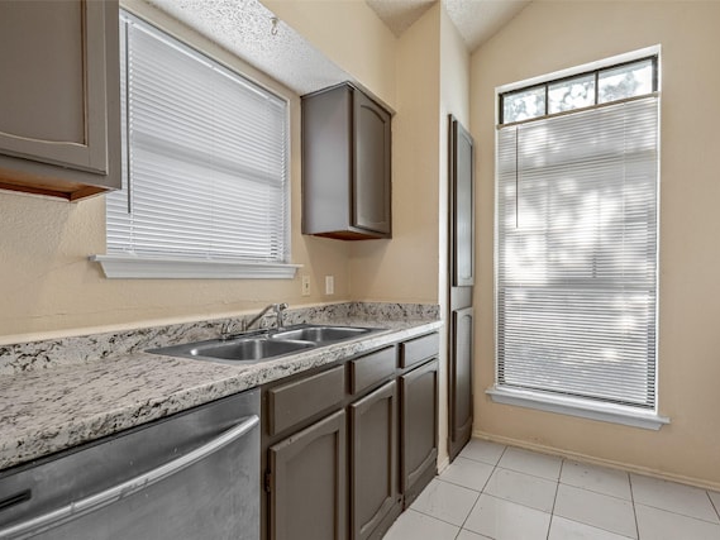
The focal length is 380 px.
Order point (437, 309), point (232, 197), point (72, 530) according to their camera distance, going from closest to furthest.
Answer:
point (72, 530)
point (232, 197)
point (437, 309)

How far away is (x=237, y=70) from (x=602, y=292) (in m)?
2.60

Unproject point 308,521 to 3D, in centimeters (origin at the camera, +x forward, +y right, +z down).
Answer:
(132, -18, 88)

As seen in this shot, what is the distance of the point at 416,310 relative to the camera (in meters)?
2.42

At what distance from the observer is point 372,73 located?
2295 millimetres

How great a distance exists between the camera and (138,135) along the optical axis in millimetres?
1540

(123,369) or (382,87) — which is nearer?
(123,369)

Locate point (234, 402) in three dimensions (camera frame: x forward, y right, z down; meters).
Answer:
(1.06, -0.35, 0.37)

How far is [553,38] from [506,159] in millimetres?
877

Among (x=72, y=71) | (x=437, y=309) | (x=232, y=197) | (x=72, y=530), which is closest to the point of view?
(x=72, y=530)

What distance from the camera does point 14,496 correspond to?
2.18 feet

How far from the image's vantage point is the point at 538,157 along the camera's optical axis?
8.91ft

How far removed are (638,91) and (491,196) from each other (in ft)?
3.60

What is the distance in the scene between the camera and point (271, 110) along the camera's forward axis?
2165mm

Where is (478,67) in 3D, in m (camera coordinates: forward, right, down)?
(2.93, 0.92, -1.57)

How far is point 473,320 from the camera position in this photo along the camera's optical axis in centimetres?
293

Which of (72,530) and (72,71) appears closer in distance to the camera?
(72,530)

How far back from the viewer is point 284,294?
2.17 meters

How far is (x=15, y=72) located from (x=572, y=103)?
3.01 m

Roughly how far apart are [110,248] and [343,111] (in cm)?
140

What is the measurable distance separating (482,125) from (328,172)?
143cm

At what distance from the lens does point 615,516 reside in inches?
77.7

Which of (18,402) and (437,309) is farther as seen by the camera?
(437,309)
